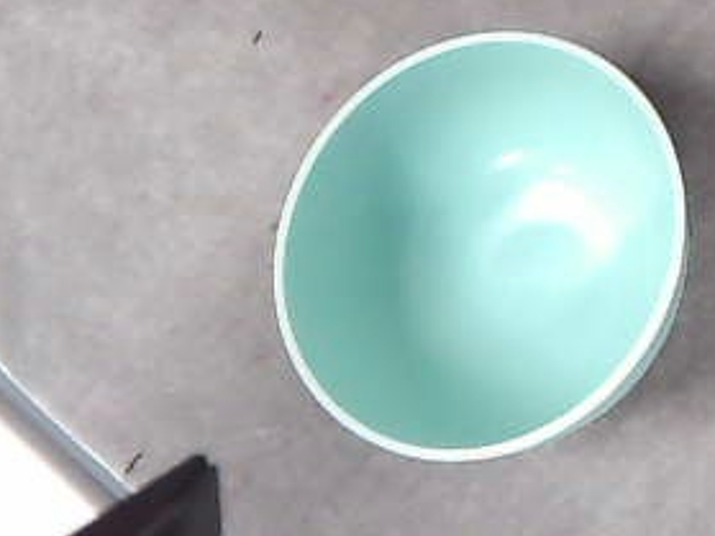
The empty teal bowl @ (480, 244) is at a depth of 0.367 metres.
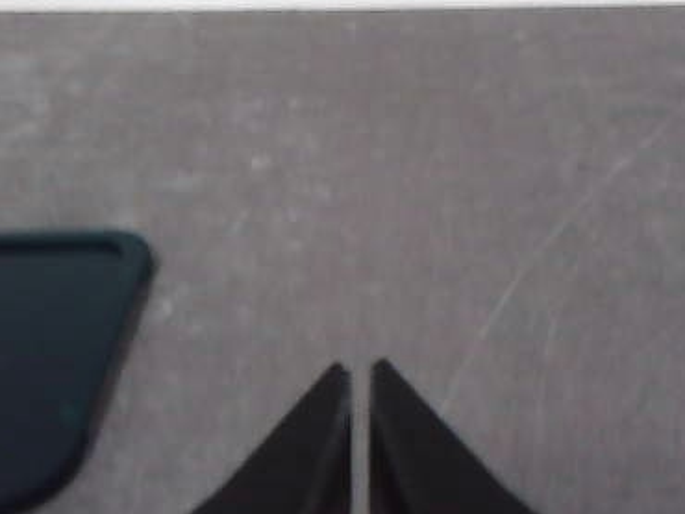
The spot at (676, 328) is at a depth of 0.354 metres.
